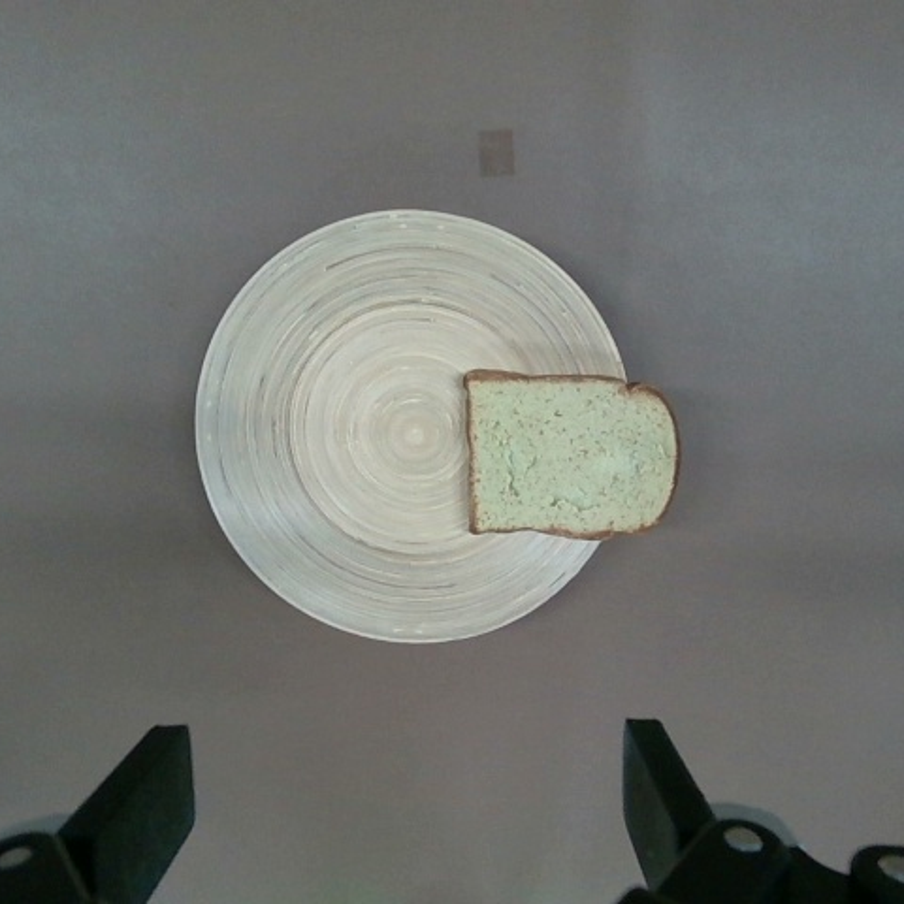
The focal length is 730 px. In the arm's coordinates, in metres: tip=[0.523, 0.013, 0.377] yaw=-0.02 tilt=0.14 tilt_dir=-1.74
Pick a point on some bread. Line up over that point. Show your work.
Bread: pixel (571, 454)
Going straight down, the gripper lands at: (454, 427)
Gap right in the image ≈ 0.079 m
Gap up in the image ≈ -0.011 m
Image right, in the arm's axes = (cos(yaw), sin(yaw)) = (cos(-0.02), sin(-0.02)) = (1.000, -0.020)
Image up, in the arm's axes = (-sin(yaw), cos(yaw)) = (0.020, 1.000)
Move = gap right × image right + gap up × image up = 0.079 × (1.000, -0.020) + (-0.011) × (0.020, 1.000) = (0.079, -0.013) m
New position = tip + move = (0.523, 0.013) + (0.079, -0.013) = (0.602, 0.000) m
Length of the move = √(0.079² + (-0.013)²) = 0.080 m
Lined up before the move (within 0.02 m)? 0.080 ≥ 0.02, so no
